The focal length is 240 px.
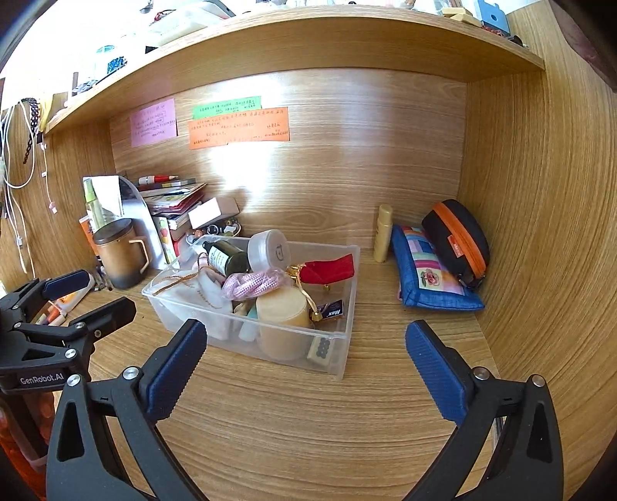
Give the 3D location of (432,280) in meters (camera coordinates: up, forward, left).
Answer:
(-0.034, 0.284, -0.170)

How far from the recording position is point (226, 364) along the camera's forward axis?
0.252m

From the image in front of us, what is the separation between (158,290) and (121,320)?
0.414 ft

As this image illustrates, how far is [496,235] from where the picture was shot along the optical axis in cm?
25.0

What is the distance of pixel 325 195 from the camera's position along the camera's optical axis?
0.432 meters

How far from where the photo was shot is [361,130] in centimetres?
35.9

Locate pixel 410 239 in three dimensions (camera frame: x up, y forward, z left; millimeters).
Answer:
(25, 358, -171)

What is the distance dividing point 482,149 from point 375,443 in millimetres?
412

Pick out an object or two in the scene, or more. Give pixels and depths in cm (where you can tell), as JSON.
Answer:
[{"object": "blue patchwork pouch", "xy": [428, 276], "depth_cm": 28.7}, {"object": "white round jar", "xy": [268, 251], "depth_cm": 29.1}, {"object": "orange zip", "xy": [459, 239], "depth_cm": 27.1}, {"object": "clear plastic bin", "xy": [347, 278]}, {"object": "yellow tube", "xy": [384, 233], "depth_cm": 39.4}, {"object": "cream tub", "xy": [284, 308], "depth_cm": 23.7}]

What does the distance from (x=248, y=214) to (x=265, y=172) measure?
0.097 meters

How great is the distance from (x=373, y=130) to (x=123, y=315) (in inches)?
16.56

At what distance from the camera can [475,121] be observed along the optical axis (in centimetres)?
26.6

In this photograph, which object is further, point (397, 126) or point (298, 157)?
point (298, 157)

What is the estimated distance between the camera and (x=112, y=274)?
34.2 centimetres

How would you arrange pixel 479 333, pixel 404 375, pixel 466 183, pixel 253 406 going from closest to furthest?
1. pixel 253 406
2. pixel 404 375
3. pixel 479 333
4. pixel 466 183

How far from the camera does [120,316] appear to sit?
119mm

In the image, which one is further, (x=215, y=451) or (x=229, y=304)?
(x=229, y=304)

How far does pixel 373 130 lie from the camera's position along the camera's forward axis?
1.167 ft
